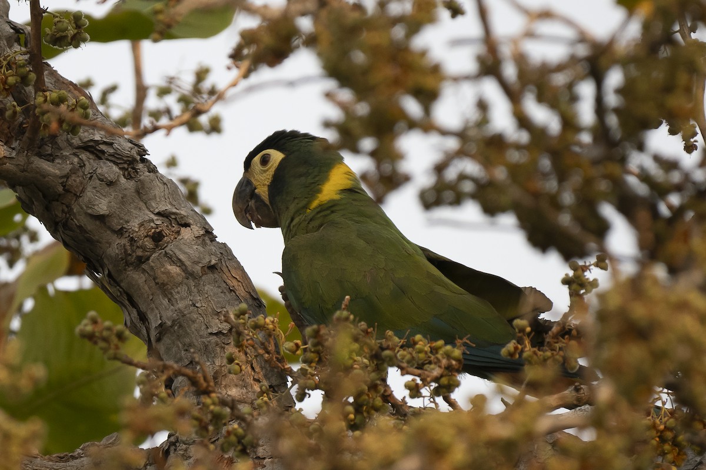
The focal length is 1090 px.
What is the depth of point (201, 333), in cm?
61.8
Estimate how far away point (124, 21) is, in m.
0.69
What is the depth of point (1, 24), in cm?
65.1
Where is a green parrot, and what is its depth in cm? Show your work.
Location: (371, 257)
Endpoints: (244, 173), (521, 361)
Size in pixels = √((521 − 244)² + (361 − 173)²) = 335 px
Actual size ≈ 22.0 cm
Distance from the camera = focal length × actual size ÷ size in pixels = 1090 × 22.0 ÷ 335 = 71.6 cm
